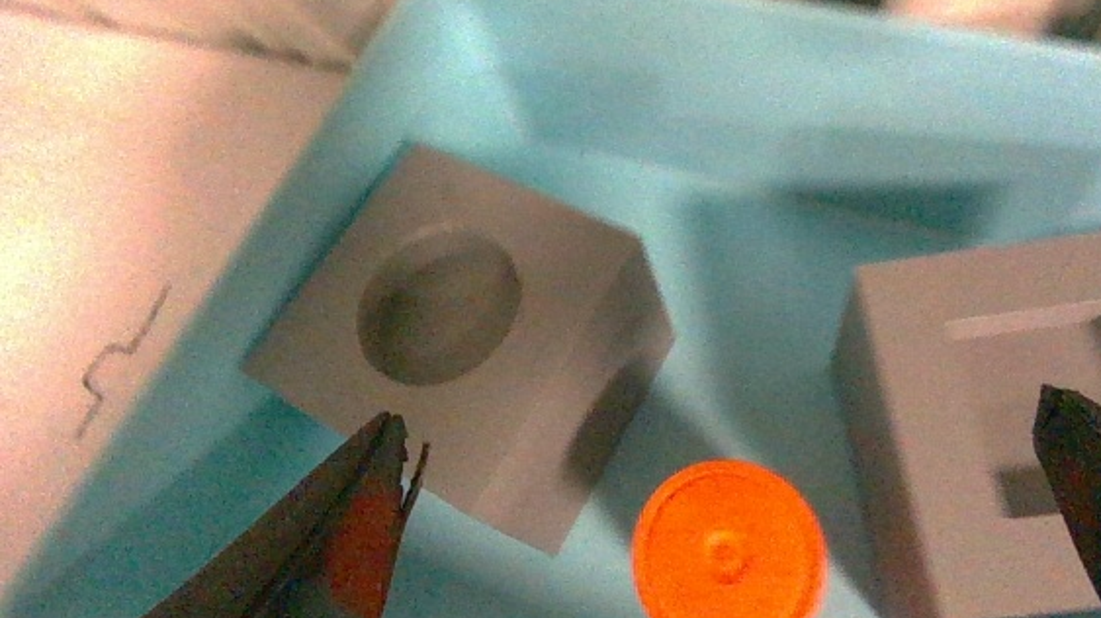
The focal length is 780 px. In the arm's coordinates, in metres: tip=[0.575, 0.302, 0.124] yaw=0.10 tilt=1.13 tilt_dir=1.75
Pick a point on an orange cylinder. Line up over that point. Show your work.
Orange cylinder: pixel (728, 560)
Going straight down, the gripper lands at: (726, 577)
Error right in the picture ~ 0.001 m
Error up in the picture ~ 0.004 m
Picture right, in the arm's axes = (cos(yaw), sin(yaw)) = (cos(0.10), sin(0.10)) = (0.995, 0.100)
Picture up, in the arm's axes = (-sin(yaw), cos(yaw)) = (-0.100, 0.995)
Move = error right * picture right + error up * picture up = 0.001 * (0.995, 0.100) + 0.004 * (-0.100, 0.995) = (0.001, 0.004) m
Target = tip + move = (0.575, 0.302) + (0.001, 0.004) = (0.576, 0.306) m
Distance to move = sqrt(0.001**2 + 0.004**2) = 0.004 m
Lined up to begin with (within 0.02 m)? 0.004 < 0.02, so yes
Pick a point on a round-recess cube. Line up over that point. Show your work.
Round-recess cube: pixel (468, 333)
Going straight down, the gripper lands at: (726, 577)
Error right in the picture ~ -0.070 m
Error up in the picture ~ 0.067 m
Picture right, in the arm's axes = (cos(yaw), sin(yaw)) = (cos(0.10), sin(0.10)) = (0.995, 0.100)
Picture up, in the arm's axes = (-sin(yaw), cos(yaw)) = (-0.100, 0.995)
Move = error right * picture right + error up * picture up = -0.070 * (0.995, 0.100) + 0.067 * (-0.100, 0.995) = (-0.076, 0.060) m
Target = tip + move = (0.575, 0.302) + (-0.076, 0.060) = (0.499, 0.362) m
Distance to move = sqrt((-0.076)**2 + 0.060**2) = 0.097 m
Lined up to begin with (within 0.02 m)? 0.097 >= 0.02, so no
